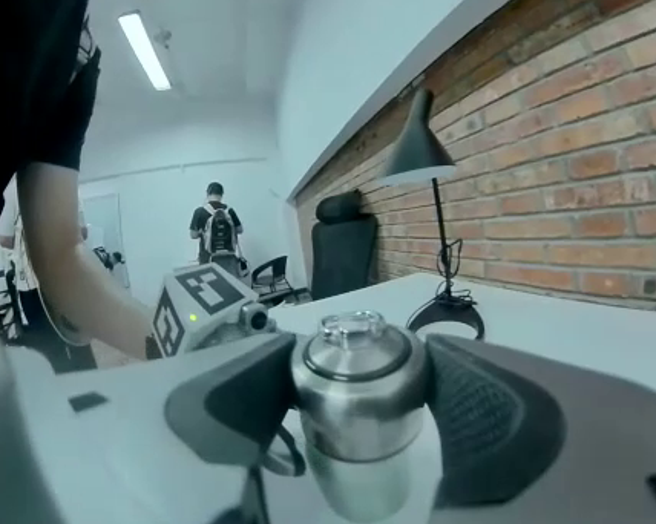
further back: the spot at pixel <221, 69> or the spot at pixel <183, 31>: The spot at pixel <221, 69>.
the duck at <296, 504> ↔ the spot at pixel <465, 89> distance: Not in the image.
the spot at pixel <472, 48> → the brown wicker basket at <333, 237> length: Not found.
